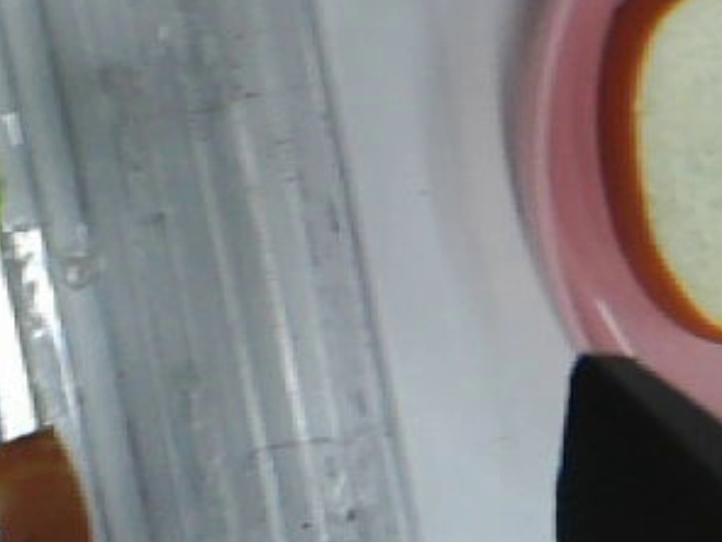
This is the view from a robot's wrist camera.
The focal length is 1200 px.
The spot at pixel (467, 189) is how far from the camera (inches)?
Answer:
The depth is 12.6 in.
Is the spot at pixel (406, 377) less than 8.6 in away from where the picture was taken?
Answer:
no
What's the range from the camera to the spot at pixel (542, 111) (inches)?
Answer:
The spot at pixel (542, 111) sits about 11.9 in away.
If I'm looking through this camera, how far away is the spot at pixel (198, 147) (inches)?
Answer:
Depth: 11.9 in.
